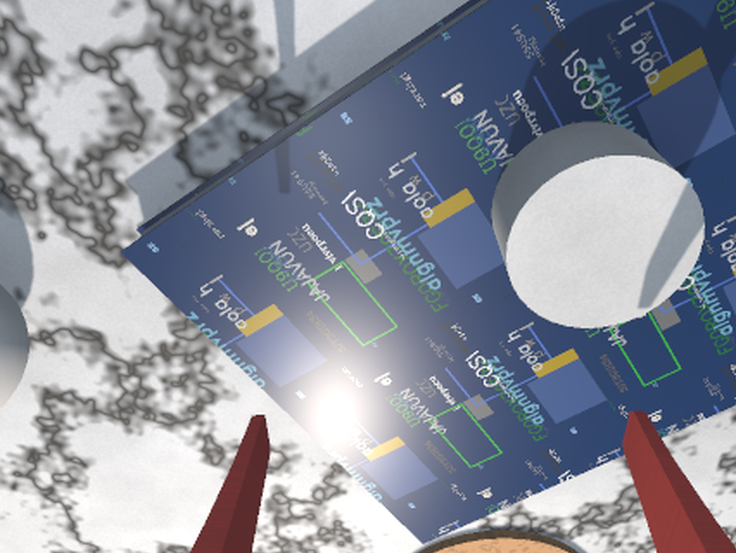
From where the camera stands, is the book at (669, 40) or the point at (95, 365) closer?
the book at (669, 40)

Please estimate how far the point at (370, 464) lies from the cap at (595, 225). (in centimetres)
approx. 12.3 cm

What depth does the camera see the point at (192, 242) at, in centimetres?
approx. 18.1 cm

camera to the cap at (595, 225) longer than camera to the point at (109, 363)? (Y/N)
N

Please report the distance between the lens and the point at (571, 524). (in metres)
approx. 0.266 m

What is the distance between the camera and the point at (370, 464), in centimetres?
approx. 22.7 cm

